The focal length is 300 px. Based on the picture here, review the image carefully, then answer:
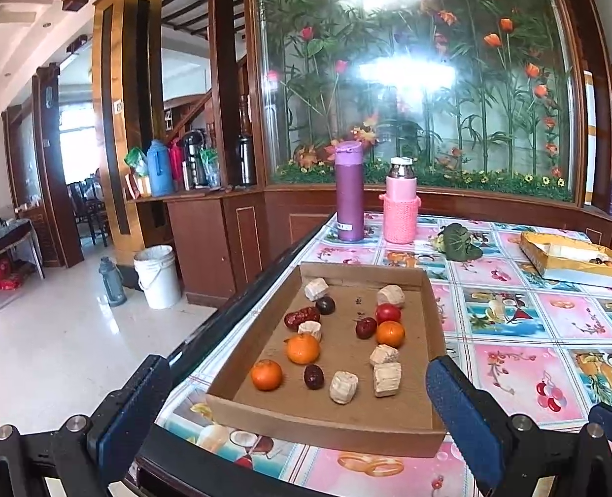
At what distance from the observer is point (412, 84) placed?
51.86 inches

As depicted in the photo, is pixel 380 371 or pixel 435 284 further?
pixel 435 284

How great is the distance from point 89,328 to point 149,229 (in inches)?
33.49

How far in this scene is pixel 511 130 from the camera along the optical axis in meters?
1.244

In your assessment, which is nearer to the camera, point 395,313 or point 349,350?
point 349,350

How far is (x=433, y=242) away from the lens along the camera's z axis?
59.8 cm

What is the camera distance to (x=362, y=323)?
34.8 centimetres

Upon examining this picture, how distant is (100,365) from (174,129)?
1676mm

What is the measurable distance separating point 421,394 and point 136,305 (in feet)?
7.185

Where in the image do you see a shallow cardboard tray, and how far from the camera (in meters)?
(335,424), 0.196 meters

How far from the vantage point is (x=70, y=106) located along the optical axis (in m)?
3.178

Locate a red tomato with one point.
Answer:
(388, 314)

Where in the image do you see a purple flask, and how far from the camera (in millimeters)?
(349,192), 661 millimeters

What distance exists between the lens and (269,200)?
1.686 m

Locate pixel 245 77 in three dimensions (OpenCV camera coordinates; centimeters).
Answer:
(-36.1, -105.4, 162.2)

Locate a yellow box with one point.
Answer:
[579,261]

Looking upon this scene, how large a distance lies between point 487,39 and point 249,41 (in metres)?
1.294

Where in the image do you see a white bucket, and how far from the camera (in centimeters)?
(157, 276), 182.5 centimeters

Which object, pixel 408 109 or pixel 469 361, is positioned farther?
pixel 408 109

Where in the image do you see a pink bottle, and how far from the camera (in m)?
[401, 204], 0.624 m

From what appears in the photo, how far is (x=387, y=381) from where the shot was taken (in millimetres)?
250

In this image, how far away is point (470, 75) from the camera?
1198mm

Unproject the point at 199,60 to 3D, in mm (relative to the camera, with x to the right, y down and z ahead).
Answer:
(-1608, -2945, 3829)
